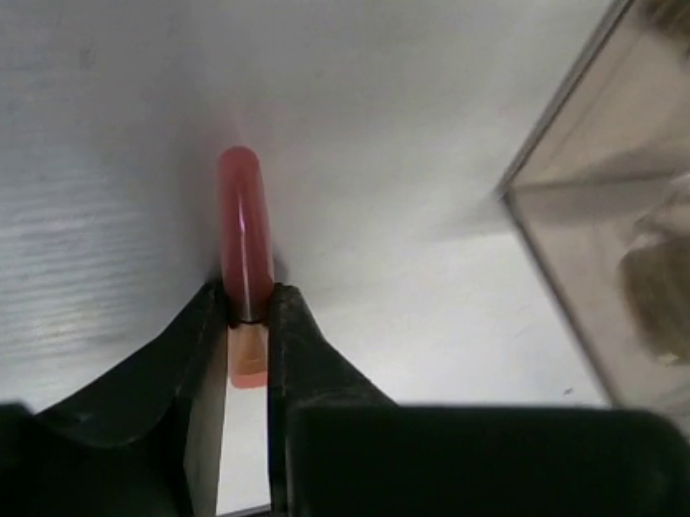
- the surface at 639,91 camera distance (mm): 130
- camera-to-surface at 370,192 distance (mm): 131
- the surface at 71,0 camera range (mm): 76
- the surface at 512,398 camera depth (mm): 297
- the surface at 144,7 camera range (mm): 80
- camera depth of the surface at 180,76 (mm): 92
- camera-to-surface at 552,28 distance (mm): 108
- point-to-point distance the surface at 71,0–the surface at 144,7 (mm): 9
